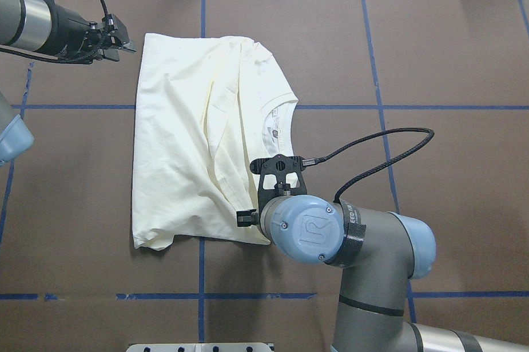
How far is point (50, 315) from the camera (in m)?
0.74
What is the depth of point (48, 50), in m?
0.58
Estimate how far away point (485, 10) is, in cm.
99.8
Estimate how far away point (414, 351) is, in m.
0.45
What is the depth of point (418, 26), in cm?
98.0
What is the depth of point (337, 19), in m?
0.99
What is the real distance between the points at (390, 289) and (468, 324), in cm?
42.7
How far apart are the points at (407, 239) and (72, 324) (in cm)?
59.3
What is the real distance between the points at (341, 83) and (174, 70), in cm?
38.7
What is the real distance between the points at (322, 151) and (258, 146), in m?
0.14
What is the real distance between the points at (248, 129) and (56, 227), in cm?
44.2
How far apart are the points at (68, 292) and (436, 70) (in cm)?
93.8
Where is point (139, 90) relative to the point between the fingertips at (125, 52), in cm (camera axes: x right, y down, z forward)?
-0.5, 4.3, 16.8
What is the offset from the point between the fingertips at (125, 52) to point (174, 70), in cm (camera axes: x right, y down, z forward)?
7.2, -0.3, 16.7
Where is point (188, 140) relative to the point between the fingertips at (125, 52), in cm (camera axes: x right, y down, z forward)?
10.7, 15.6, 12.5
